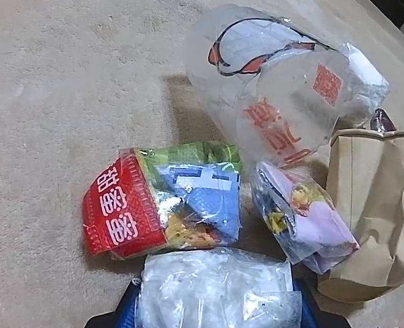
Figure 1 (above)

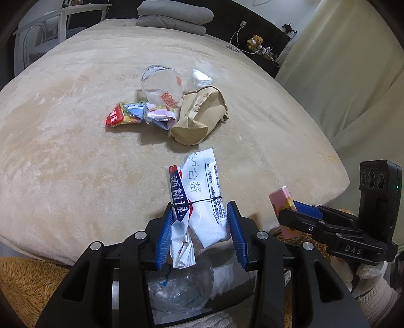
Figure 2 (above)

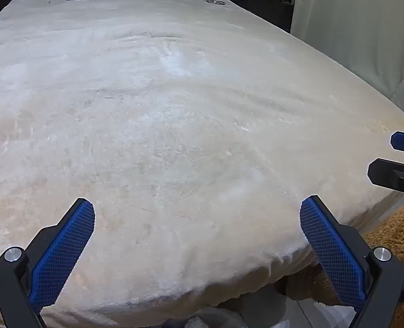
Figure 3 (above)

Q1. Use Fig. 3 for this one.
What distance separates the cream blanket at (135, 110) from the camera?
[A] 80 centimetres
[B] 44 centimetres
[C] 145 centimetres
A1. [B] 44 centimetres

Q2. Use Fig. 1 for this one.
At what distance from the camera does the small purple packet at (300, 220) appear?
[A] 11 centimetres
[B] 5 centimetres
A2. [A] 11 centimetres

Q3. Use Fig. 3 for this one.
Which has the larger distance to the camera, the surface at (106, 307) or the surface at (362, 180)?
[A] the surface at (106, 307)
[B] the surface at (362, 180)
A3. [B] the surface at (362, 180)

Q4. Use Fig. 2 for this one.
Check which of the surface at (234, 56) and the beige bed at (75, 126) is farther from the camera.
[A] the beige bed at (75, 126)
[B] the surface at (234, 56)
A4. [B] the surface at (234, 56)

